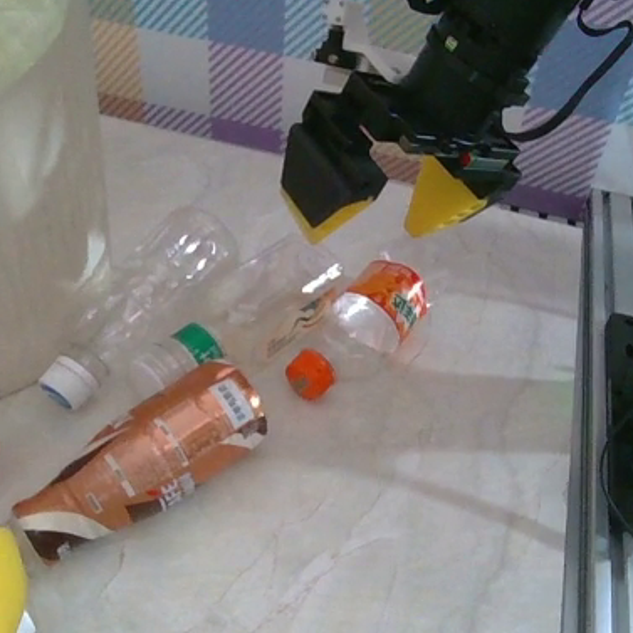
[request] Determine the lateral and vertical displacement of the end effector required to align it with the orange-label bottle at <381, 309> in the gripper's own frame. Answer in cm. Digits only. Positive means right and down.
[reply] [2.4, 12.3]
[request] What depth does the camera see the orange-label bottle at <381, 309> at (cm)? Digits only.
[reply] 45.0
